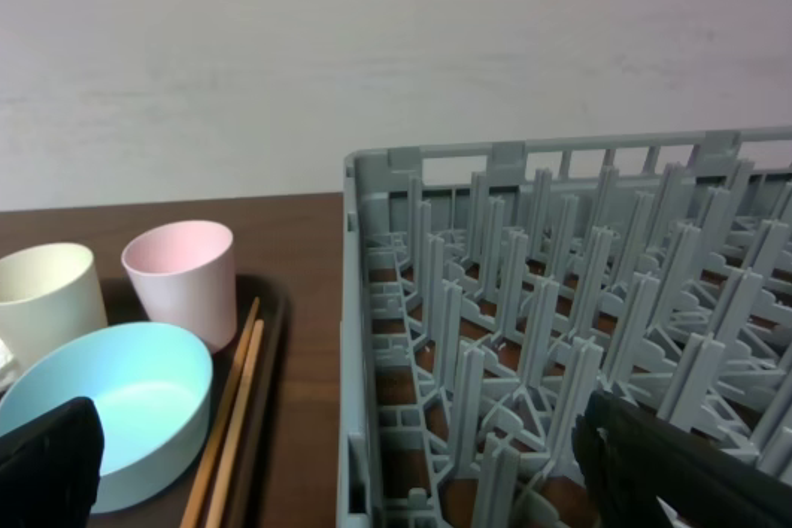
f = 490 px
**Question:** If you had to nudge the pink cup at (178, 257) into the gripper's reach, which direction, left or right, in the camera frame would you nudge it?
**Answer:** Right

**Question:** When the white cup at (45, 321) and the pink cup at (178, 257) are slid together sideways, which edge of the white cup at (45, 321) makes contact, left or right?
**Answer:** Right

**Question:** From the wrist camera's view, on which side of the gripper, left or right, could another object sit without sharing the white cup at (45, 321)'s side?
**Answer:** Right

